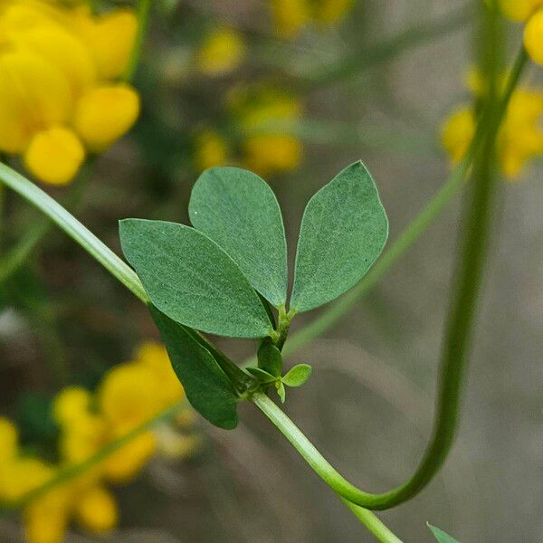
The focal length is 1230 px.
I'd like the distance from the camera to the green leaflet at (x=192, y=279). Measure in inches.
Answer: 3.2 in.
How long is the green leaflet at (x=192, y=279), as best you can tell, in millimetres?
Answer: 12 mm.
